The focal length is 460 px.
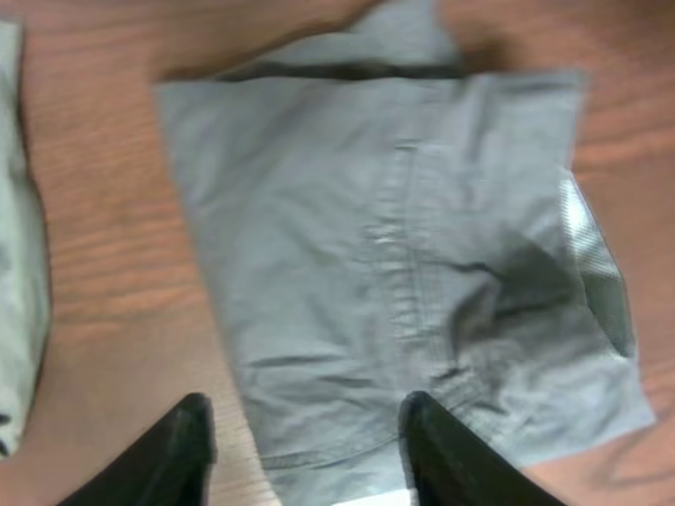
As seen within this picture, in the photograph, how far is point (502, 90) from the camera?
0.324 m

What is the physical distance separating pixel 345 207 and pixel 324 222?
1.9cm

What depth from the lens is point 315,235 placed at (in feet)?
1.083

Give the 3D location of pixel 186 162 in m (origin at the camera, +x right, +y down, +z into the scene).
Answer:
(-0.109, -0.065, 0.321)

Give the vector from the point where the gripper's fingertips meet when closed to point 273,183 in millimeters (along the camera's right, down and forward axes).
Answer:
(-39, -84, 230)

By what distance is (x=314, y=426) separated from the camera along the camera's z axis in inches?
12.87

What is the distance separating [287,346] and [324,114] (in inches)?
6.61

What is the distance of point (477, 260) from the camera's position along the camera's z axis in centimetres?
34.6

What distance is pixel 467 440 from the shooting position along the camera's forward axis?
0.071 metres

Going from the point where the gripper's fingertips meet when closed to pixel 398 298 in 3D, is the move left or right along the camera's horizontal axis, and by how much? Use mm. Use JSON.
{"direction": "right", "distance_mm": 51}

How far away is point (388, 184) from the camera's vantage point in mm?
330

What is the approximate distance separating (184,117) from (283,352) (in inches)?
7.21

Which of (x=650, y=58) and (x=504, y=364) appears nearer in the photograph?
(x=504, y=364)

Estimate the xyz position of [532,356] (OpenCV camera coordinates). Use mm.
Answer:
(140, 75, 338)

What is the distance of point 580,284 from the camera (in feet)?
1.140

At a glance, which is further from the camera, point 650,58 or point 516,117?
point 650,58

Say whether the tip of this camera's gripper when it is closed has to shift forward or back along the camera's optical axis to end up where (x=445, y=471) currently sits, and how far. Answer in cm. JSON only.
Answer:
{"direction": "back", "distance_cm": 2.5}

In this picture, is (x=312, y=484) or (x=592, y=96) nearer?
(x=312, y=484)

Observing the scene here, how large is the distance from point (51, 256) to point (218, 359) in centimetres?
14.0

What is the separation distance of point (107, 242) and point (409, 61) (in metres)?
0.258

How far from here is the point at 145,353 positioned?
320 mm

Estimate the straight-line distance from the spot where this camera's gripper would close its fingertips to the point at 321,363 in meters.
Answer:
0.241

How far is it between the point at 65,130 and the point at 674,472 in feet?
1.744

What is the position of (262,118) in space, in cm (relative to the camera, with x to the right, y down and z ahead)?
(-5.5, -9.6, 32.5)

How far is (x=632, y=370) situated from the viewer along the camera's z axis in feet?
1.146
